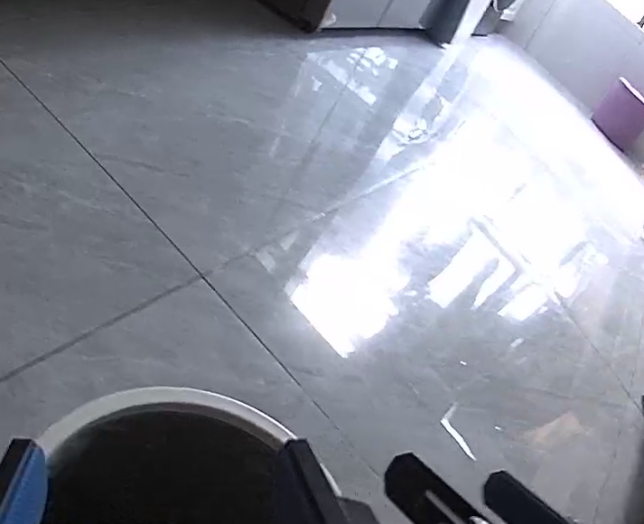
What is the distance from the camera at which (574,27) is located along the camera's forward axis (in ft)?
10.480

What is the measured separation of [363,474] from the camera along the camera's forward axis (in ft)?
2.386

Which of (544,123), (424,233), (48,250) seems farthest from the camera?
(544,123)

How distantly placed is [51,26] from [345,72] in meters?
0.843

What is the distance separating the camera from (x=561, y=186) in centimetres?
194.0

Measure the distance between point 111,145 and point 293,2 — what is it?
3.266 ft

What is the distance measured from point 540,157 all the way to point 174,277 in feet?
5.553

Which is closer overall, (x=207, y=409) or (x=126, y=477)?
(x=207, y=409)

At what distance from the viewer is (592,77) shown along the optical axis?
3249 mm

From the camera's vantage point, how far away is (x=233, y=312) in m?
0.794

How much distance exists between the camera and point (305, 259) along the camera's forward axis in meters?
0.948

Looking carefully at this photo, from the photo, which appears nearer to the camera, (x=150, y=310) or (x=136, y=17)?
(x=150, y=310)

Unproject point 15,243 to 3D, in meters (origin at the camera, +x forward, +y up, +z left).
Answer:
(0.678, 0.031, 0.415)

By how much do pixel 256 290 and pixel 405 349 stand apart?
278 millimetres

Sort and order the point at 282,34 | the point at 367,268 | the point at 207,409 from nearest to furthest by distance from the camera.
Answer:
the point at 207,409 < the point at 367,268 < the point at 282,34

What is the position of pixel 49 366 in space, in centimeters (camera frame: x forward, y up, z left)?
(59.4, -12.4, 32.1)

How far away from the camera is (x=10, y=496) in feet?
0.282

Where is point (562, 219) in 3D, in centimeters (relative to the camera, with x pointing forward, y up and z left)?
(172.3, 15.0, -81.0)

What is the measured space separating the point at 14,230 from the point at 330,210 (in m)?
0.588

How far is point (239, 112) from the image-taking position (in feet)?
3.815

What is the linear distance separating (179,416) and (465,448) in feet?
2.063

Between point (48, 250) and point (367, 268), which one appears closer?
point (48, 250)

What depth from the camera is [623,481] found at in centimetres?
105.2
